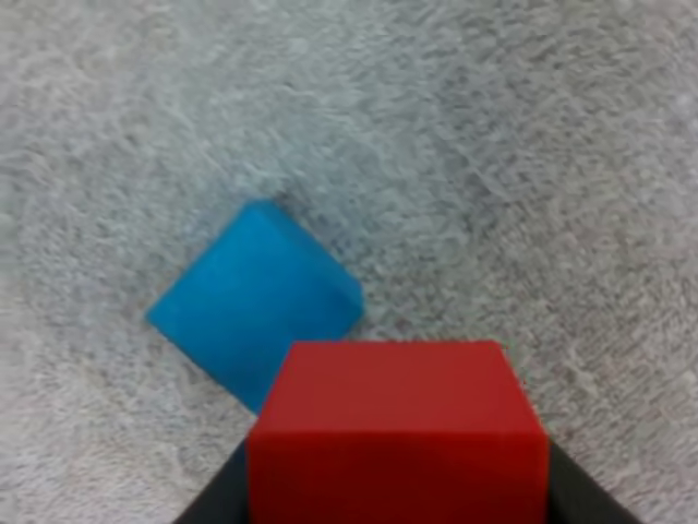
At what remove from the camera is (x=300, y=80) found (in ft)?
0.65

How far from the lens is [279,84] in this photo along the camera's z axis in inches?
7.78

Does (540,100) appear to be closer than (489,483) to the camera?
No

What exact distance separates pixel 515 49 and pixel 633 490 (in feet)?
0.47

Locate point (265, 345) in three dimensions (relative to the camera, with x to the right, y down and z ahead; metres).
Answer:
(-0.023, 0.019, 0.170)

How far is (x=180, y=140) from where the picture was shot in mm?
199

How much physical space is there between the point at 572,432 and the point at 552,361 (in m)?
0.02

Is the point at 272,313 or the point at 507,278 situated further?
the point at 507,278

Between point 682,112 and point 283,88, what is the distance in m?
0.12

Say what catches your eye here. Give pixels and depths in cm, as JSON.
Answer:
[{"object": "blue cube", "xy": [245, 306], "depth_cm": 16.9}]

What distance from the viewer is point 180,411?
0.21 metres

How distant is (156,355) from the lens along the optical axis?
208 millimetres

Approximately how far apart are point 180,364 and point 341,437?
13.6cm

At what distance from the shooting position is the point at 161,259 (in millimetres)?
204

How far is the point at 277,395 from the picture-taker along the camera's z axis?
95 mm

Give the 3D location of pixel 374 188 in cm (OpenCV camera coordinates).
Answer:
(0.5, -2.6, 20.3)

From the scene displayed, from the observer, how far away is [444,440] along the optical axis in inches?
3.26

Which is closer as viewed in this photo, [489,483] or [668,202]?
[489,483]
